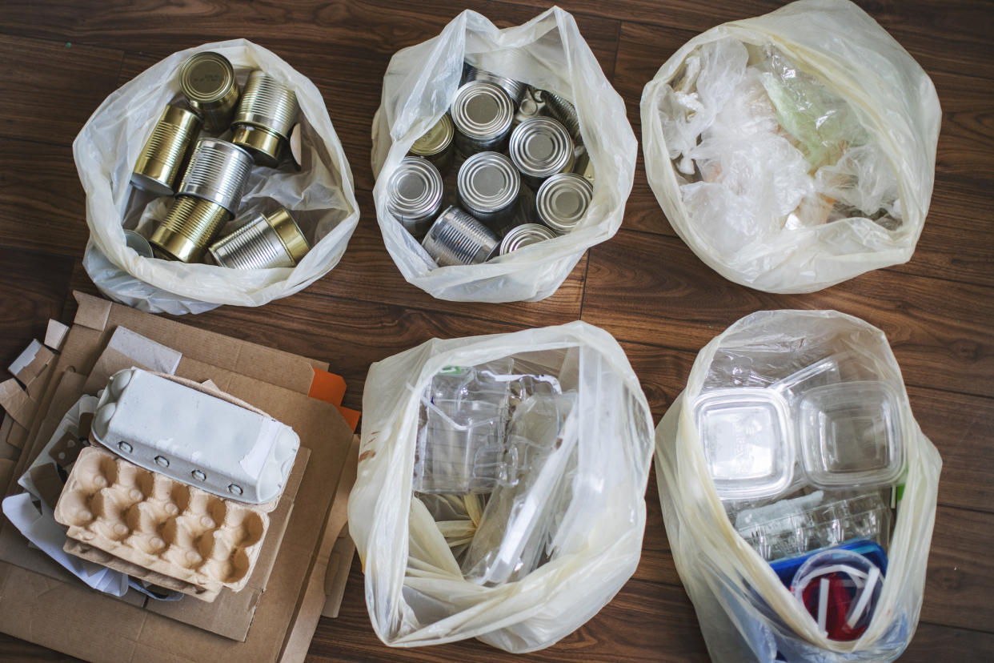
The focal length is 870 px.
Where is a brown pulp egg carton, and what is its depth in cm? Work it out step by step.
Pixel: (160, 522)
Edge pixels: (65, 488), (258, 558)
Size in pixels = √((258 - 65)² + (558 - 488)²) = 205 px
Actual size ≈ 23.7 cm
Depth = focal length · actual size / size in pixels = 870 · 23.7 / 205 = 100.6 cm
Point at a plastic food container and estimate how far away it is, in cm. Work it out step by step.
Pixel: (851, 435)
Edge pixels: (835, 385), (867, 486)
Size in pixels = √((867 - 835)² + (486 - 385)²) = 106 px
Actual size ≈ 13.8 cm
Depth = focal length · actual size / size in pixels = 870 · 13.8 / 106 = 113.3 cm
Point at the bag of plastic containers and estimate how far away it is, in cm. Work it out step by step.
Pixel: (501, 486)
Edge pixels: (414, 644), (587, 325)
Size in pixels = √((587 - 414)² + (644 - 325)²) = 363 px
Actual size ≈ 43.5 cm
Depth = focal length · actual size / size in pixels = 870 · 43.5 / 363 = 104.3 cm
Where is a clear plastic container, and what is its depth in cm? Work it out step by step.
Pixel: (531, 493)
Edge pixels: (491, 584), (567, 391)
Size in pixels = √((567 - 491)² + (584 - 391)²) = 207 px
Actual size ≈ 25.2 cm
Depth = focal length · actual size / size in pixels = 870 · 25.2 / 207 = 105.9 cm
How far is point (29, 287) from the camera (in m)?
1.163
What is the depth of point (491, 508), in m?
1.078
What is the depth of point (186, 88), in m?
1.093
